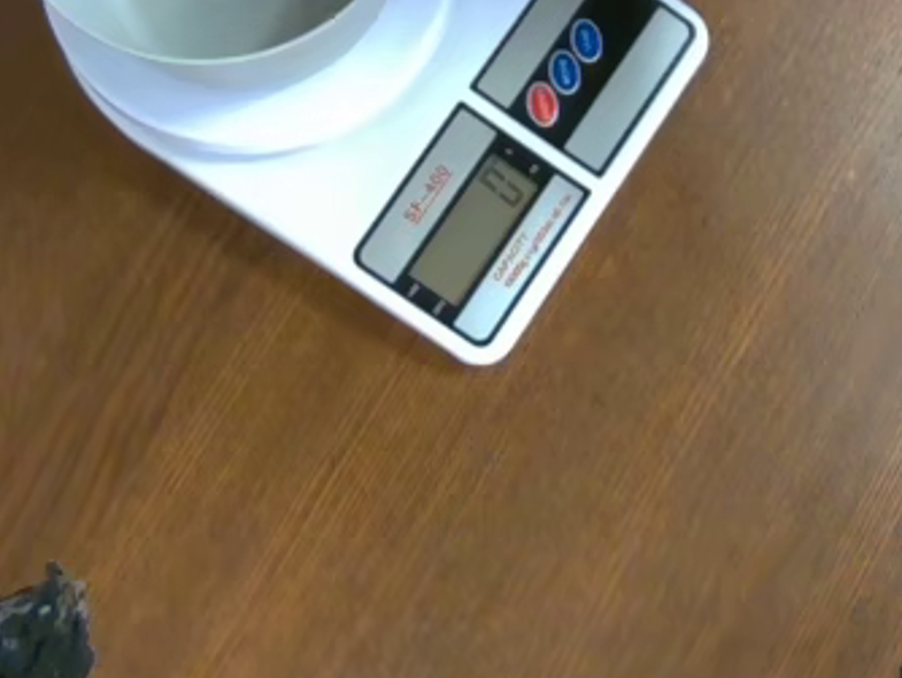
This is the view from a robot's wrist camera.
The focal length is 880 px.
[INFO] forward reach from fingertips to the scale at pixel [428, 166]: 22.8 centimeters
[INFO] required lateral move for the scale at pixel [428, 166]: left
